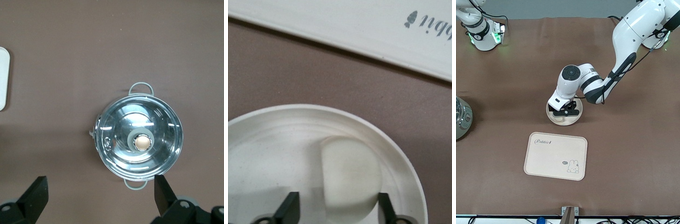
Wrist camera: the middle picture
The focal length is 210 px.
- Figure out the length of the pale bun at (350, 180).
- about 5.8 cm
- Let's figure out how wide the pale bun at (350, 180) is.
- about 4.0 cm
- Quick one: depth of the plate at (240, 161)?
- about 16.1 cm
